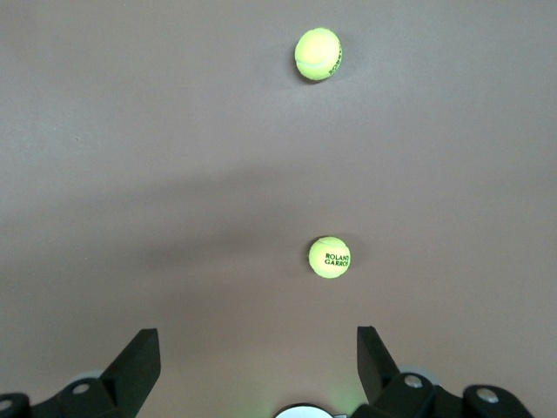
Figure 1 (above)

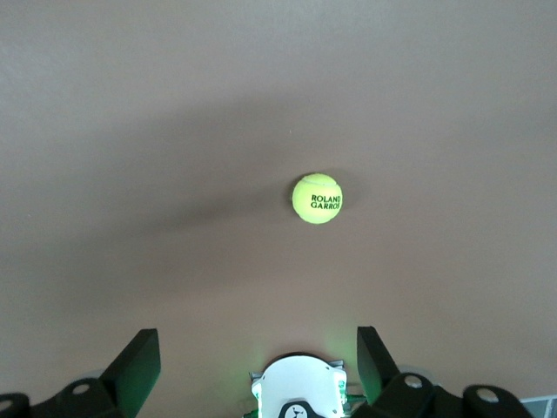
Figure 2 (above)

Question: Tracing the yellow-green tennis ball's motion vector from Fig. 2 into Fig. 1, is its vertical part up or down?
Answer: up

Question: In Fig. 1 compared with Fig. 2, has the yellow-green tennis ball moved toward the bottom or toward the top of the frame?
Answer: toward the top

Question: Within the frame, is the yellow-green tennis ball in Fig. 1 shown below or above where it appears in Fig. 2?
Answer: above

